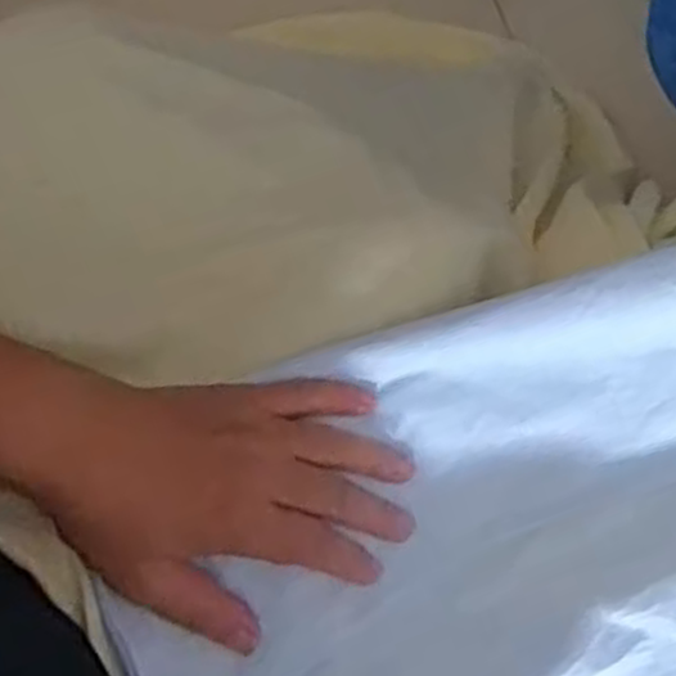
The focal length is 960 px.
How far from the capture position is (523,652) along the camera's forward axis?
0.50 m

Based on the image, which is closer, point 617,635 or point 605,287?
point 605,287

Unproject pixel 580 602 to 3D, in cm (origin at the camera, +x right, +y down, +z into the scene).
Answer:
(12.8, 13.7, 50.7)

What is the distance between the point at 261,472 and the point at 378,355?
0.249ft

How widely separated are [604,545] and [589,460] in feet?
0.17

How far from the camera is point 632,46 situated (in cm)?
110.9

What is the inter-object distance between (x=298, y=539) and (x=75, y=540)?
90 millimetres

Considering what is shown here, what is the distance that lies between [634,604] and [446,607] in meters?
0.11

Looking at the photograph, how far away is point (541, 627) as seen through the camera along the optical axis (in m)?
0.50

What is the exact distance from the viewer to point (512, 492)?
0.48 meters

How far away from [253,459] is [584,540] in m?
0.18

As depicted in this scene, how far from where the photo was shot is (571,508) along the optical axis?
1.587 ft

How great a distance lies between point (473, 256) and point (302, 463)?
13.7 centimetres

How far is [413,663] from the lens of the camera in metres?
0.48

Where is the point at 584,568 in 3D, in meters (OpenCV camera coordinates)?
(0.129, 0.120, 0.503)

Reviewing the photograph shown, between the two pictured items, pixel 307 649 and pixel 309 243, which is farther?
pixel 309 243

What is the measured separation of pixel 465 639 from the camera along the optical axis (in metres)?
0.49

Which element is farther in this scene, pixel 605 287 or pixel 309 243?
pixel 309 243

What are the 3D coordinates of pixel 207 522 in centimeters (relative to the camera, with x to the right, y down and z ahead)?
(-5.0, 7.4, 42.7)

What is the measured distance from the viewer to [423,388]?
473mm

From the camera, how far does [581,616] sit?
50.9 cm
